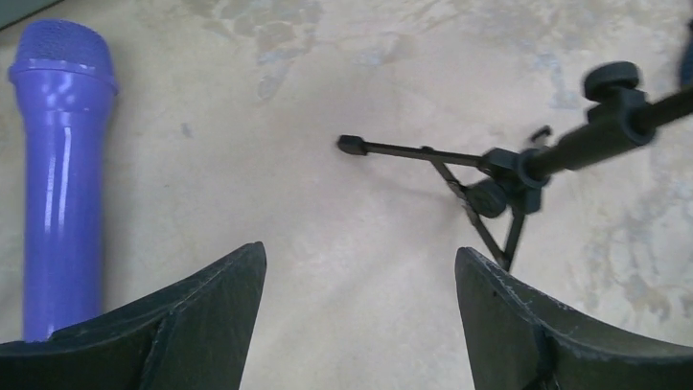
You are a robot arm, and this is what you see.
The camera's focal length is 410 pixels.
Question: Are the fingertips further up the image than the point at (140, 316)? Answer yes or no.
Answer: Yes.

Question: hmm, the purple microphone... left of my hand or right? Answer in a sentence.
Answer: Pretty sure it's left.

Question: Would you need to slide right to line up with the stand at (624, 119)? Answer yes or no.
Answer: Yes.

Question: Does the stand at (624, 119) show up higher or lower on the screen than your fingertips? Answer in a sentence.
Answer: In the frame, the stand at (624, 119) appears higher than the fingertips.

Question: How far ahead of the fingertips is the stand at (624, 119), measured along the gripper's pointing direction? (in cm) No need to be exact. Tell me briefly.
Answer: Close to 4cm.

